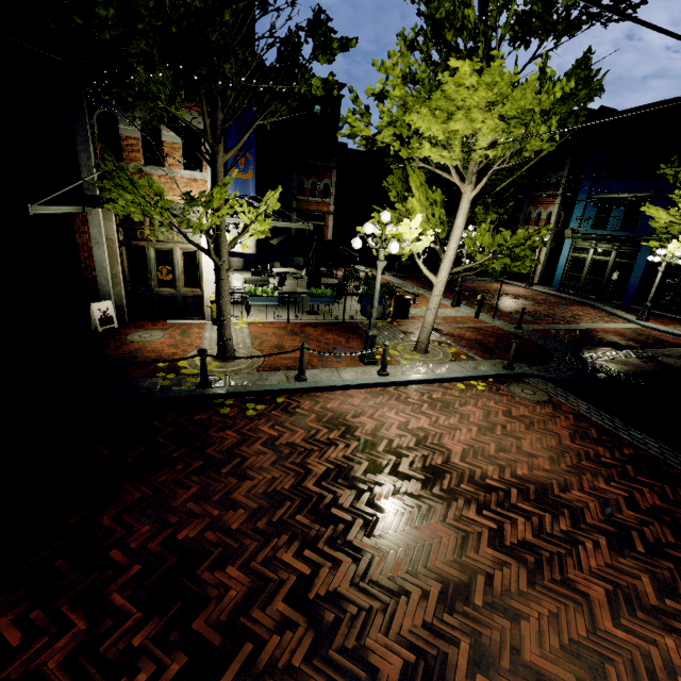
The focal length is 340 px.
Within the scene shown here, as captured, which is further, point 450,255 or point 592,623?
point 450,255

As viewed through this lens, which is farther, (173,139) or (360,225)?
(360,225)

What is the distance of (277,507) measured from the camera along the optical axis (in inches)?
174

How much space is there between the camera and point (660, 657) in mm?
3178

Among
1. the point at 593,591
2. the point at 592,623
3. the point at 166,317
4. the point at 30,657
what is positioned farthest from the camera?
the point at 166,317

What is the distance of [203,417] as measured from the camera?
616cm

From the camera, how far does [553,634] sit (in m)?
3.28

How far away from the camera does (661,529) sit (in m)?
4.62

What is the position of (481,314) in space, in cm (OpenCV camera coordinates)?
(628, -116, 1516)

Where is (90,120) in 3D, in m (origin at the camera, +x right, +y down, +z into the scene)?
(-6.17, -5.43, 8.42)

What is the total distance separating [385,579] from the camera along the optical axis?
3650 mm

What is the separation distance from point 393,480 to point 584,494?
2914 millimetres

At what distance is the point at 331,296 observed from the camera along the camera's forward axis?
1150 cm

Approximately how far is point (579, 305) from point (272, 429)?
21.0 metres

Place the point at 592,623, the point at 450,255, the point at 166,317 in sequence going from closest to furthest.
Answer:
the point at 592,623 < the point at 450,255 < the point at 166,317

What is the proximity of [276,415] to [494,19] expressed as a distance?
313 inches

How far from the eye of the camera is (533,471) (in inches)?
218

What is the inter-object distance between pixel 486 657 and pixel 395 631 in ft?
2.70

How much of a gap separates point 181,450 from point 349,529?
287 centimetres

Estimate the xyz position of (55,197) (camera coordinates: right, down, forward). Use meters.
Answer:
(-7.28, -3.66, 8.70)

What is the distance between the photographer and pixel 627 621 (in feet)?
11.3

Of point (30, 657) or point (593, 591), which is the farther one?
point (593, 591)

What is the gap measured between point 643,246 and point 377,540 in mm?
24535
